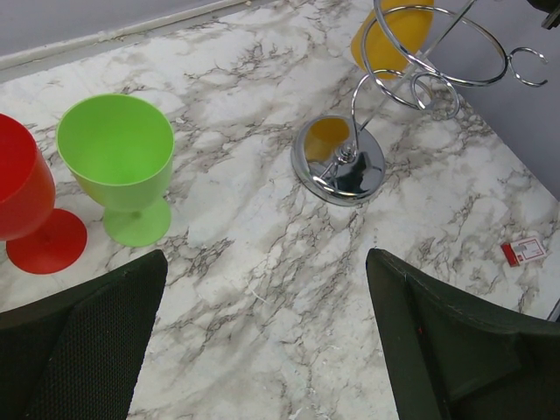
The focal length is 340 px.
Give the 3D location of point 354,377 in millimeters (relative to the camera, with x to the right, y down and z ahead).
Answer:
(86, 195, 408)

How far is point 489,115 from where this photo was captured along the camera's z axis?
0.687 metres

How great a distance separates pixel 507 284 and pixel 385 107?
0.349m

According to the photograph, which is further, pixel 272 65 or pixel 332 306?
pixel 272 65

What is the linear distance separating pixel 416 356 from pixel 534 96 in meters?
0.715

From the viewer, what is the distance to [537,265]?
56.2 centimetres

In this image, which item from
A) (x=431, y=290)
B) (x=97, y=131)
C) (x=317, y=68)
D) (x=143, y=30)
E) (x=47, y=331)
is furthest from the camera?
(x=317, y=68)

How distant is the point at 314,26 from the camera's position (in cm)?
62.5

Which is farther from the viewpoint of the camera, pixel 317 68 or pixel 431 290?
pixel 317 68

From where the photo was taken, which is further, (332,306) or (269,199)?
(269,199)

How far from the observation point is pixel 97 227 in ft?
1.274

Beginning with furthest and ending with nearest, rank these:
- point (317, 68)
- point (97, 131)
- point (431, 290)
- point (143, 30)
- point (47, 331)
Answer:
point (317, 68) → point (143, 30) → point (97, 131) → point (431, 290) → point (47, 331)

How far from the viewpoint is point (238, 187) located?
1.503ft

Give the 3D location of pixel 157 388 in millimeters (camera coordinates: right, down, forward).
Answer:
(-128, 177, 347)

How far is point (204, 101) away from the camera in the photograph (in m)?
0.494

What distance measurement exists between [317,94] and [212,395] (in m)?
0.457

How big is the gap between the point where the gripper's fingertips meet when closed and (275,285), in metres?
0.282

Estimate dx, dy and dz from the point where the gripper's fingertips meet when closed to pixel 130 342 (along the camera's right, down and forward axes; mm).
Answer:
(-43, 24, -37)

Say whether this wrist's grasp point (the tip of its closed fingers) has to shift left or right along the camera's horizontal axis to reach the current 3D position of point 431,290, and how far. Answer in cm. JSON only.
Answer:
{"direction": "right", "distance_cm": 4.9}

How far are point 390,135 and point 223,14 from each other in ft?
1.140

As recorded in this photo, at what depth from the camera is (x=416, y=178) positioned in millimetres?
556

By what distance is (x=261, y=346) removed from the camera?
39.1cm

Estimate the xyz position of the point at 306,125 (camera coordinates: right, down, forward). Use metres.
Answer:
(0.035, -0.133, 0.511)

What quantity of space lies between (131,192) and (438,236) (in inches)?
17.52

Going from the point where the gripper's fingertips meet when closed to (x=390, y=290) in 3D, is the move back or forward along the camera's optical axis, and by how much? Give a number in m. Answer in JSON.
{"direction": "back", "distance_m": 0.030}

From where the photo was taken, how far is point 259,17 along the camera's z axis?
593 mm

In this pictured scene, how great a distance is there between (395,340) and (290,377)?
308 millimetres
